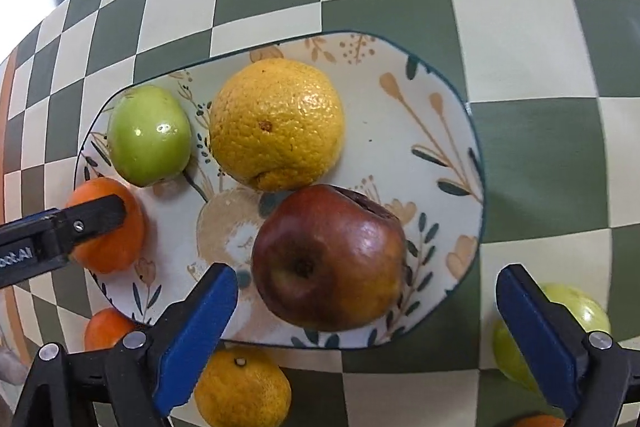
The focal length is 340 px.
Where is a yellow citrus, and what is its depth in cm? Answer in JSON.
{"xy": [276, 116], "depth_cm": 12.2}
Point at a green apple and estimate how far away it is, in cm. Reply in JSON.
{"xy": [149, 132], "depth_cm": 15.0}
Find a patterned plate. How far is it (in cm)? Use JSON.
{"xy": [410, 152], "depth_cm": 16.6}
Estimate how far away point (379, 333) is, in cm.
14.8
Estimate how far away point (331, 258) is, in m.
0.12
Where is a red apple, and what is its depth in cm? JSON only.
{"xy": [329, 252], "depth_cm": 11.7}
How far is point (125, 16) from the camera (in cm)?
22.3
